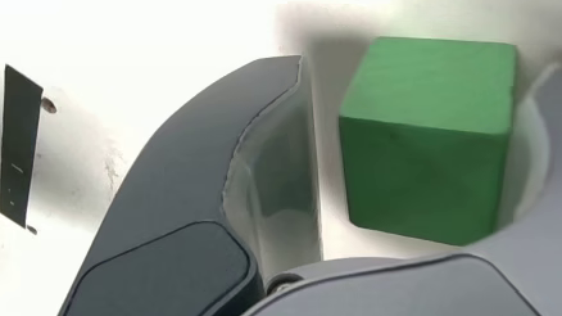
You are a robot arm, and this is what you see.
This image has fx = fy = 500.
I'm curious how long the green cube seen at column 430, row 136 is. Round it.
5 cm
Say the depth of the green cube seen at column 430, row 136. Round it.
11 cm
How wide does the green cube seen at column 430, row 136 measure? Round it.
4 cm
